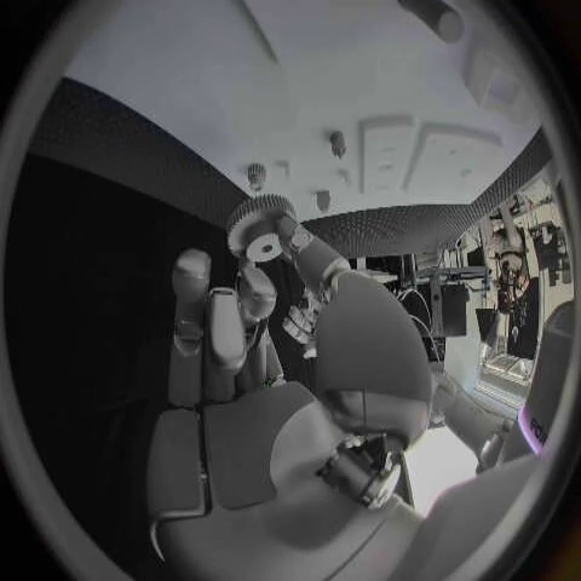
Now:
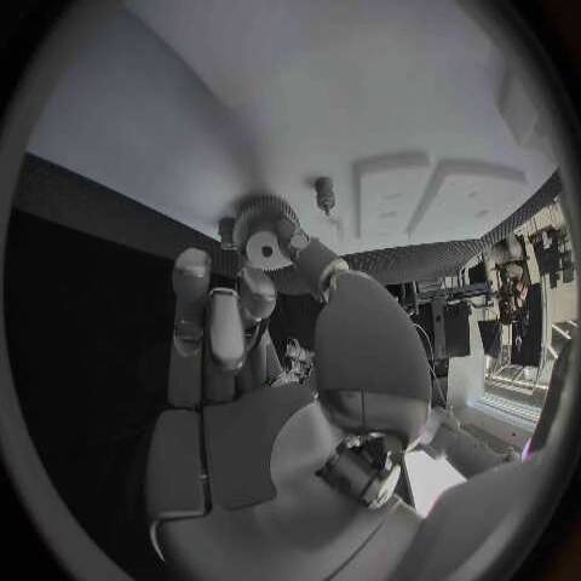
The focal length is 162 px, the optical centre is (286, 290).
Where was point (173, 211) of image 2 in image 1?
[209, 154]
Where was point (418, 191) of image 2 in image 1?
[408, 147]
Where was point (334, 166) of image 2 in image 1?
[343, 121]
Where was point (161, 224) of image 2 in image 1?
[193, 169]
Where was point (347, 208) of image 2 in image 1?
[354, 160]
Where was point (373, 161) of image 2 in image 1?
[373, 120]
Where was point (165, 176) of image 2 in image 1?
[213, 118]
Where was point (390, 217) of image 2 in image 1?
[388, 170]
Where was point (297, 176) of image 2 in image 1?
[317, 128]
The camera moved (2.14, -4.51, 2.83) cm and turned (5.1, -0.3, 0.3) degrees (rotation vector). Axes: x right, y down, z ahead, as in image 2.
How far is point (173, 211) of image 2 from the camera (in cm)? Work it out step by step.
Same point in image 1: (209, 154)
Lens distortion: too large to triangulate
Estimated depth: about 12.0 cm
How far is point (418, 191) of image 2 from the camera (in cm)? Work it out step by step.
Same point in image 1: (408, 147)
Lens distortion: too large to triangulate
Estimated depth: about 9.4 cm
